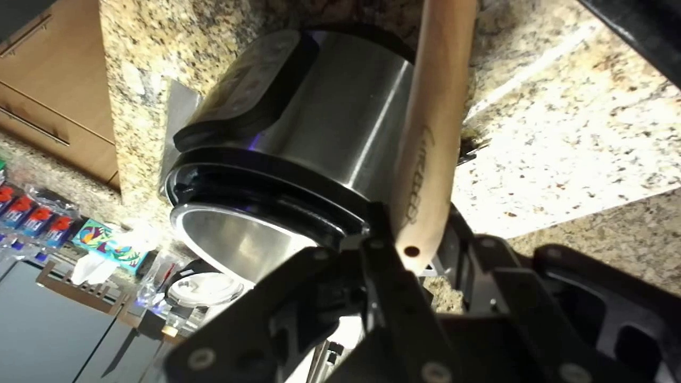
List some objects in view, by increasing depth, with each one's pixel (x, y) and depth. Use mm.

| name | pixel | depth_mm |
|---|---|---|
| stainless steel pressure cooker | [286, 154] | 257 |
| wooden drawer | [21, 117] | 1095 |
| wooden drawer | [58, 60] | 1189 |
| clear plastic lid | [204, 289] | 1240 |
| red and blue package | [18, 211] | 1335 |
| red and blue package | [8, 193] | 1336 |
| red and blue package | [36, 222] | 1341 |
| tissue box | [94, 236] | 1349 |
| red and blue package | [57, 234] | 1351 |

